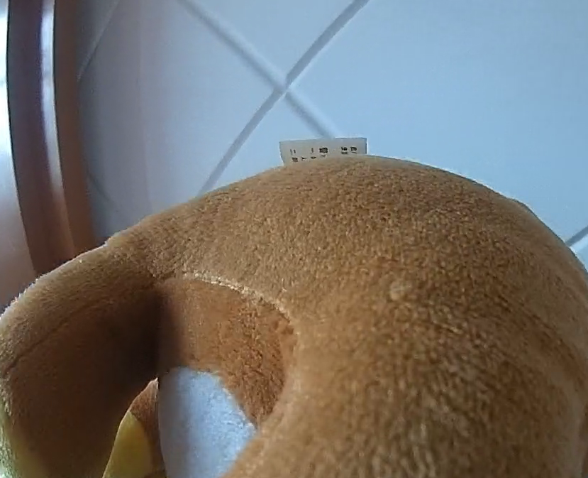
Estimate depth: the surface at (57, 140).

72.3 centimetres

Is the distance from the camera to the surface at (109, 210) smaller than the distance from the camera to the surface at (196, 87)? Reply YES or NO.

NO

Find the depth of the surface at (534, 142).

46.9 centimetres

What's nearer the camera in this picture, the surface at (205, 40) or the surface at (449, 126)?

the surface at (449, 126)

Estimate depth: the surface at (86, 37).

75.9 centimetres

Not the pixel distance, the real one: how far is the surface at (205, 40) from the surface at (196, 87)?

7.9 centimetres

